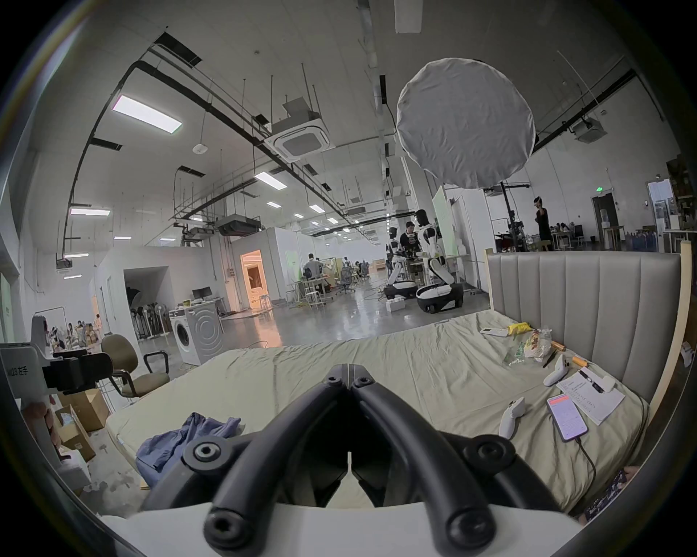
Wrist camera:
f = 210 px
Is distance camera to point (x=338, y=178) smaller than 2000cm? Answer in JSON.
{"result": true}
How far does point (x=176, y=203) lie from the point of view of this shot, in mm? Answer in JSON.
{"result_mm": 5462}
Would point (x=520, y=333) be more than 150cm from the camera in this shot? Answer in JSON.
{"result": false}
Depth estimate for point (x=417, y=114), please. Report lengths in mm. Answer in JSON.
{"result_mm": 895}
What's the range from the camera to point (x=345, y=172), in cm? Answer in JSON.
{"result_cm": 762.8}
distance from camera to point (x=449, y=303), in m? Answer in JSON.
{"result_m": 2.811}
